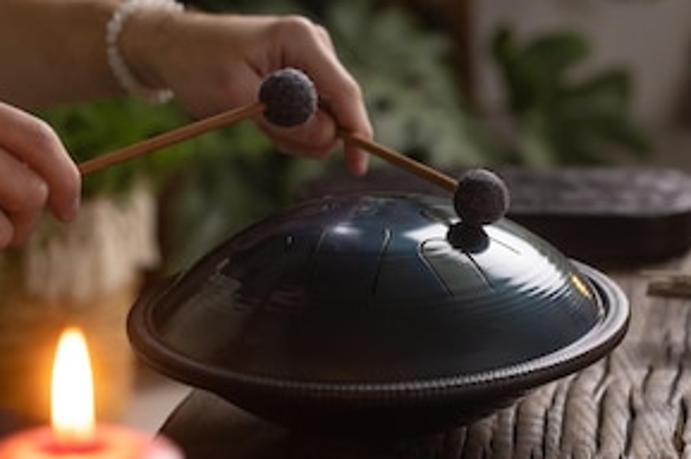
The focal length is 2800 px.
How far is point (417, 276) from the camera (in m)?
1.384
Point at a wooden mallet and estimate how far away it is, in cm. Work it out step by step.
Location: (268, 103)
Edge pixels: (80, 170), (314, 87)
Span in pixels = √((314 - 80)² + (170 - 87)²) = 248 px
Physical span ≈ 13.4 cm
Depth = focal length × physical span / span in pixels = 2800 × 13.4 / 248 = 151.3 cm
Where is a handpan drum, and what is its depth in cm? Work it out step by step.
Location: (378, 314)
Edge pixels: (130, 323), (627, 309)
Span in pixels = √((627 - 130)² + (323 - 309)²) = 497 px
Physical span ≈ 24.7 cm
Depth = focal length × physical span / span in pixels = 2800 × 24.7 / 497 = 139.2 cm
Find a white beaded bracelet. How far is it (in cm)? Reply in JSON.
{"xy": [115, 49], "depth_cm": 176.1}
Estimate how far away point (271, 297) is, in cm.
139.2
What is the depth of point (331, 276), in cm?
138.4
